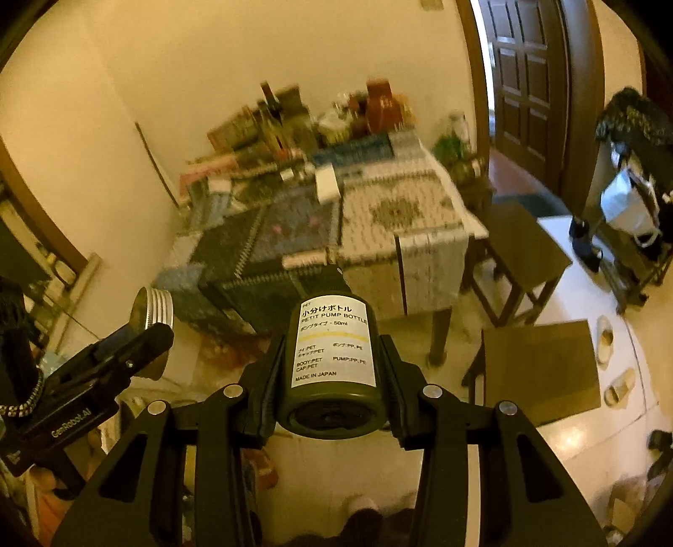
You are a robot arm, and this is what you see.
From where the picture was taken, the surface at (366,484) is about 0.73 metres away.
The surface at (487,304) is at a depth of 0.87 metres.
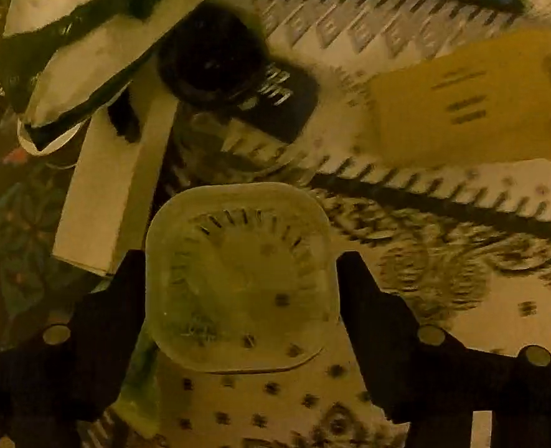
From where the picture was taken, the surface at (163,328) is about 0.11 metres away.
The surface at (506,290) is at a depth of 0.13 metres.
